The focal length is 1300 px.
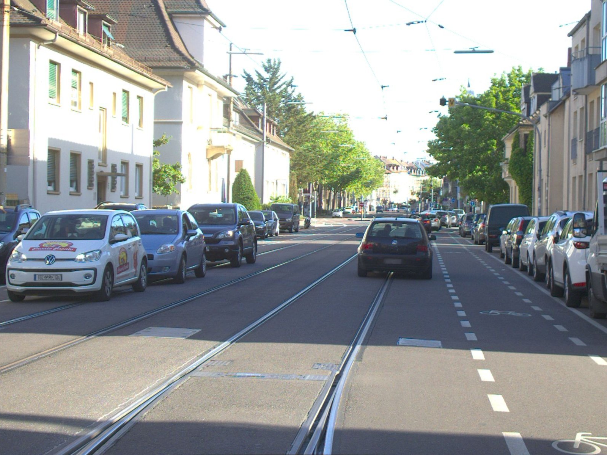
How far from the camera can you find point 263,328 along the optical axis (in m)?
16.7

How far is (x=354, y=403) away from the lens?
34.1 ft

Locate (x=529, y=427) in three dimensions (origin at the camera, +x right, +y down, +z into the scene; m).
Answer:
(1.66, 1.46, 9.58)

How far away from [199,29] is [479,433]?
203 ft

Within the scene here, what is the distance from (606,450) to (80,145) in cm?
3691

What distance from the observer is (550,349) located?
600 inches

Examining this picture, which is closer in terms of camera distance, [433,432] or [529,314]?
[433,432]

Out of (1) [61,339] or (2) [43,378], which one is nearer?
(2) [43,378]

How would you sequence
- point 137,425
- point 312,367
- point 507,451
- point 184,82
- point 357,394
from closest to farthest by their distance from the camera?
point 507,451 < point 137,425 < point 357,394 < point 312,367 < point 184,82

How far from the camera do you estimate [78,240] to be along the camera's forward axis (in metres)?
20.7

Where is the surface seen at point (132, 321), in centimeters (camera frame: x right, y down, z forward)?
(-224, 123, 1697)

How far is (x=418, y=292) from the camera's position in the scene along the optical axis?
24.8 metres

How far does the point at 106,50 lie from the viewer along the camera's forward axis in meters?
45.1

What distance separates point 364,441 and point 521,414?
189cm

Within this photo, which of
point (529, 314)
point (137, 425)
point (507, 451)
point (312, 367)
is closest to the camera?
point (507, 451)

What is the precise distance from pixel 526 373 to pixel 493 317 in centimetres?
681

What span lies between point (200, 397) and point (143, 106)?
145 feet

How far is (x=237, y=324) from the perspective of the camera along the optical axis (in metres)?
17.0

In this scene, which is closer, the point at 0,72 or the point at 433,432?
the point at 433,432

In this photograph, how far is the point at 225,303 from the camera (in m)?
20.3

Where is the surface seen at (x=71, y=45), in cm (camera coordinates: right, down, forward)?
(-766, -597, 4282)

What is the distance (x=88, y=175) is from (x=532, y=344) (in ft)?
105

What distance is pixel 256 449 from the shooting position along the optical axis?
8259 mm
